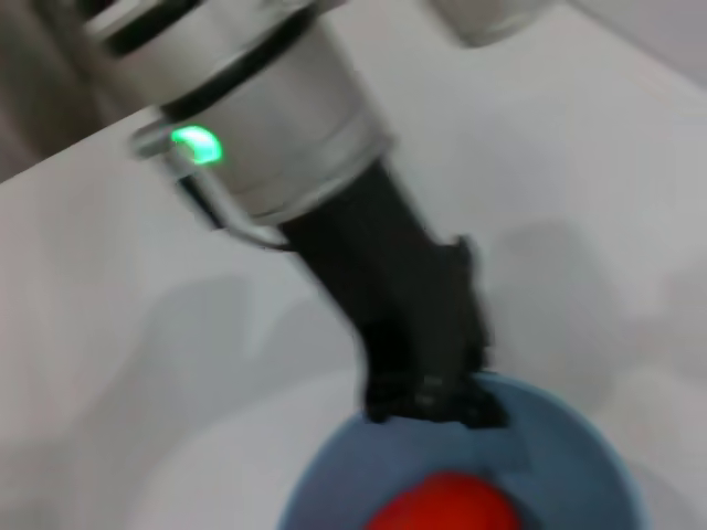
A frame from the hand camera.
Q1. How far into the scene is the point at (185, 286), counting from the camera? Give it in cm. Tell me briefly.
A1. The point at (185, 286) is at a depth of 49.3 centimeters.

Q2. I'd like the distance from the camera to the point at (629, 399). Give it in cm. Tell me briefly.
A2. The depth of the point at (629, 399) is 36.7 centimeters.

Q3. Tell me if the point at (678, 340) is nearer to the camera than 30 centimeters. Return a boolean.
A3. False

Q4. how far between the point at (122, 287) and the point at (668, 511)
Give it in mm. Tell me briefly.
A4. The real-world distance between the point at (122, 287) and the point at (668, 511) is approximately 389 millimeters.

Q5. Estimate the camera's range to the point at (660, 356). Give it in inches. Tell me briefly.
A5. The point at (660, 356) has a depth from the camera of 14.9 inches.

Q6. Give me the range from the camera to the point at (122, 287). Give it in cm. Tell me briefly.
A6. The depth of the point at (122, 287) is 50.7 centimeters.

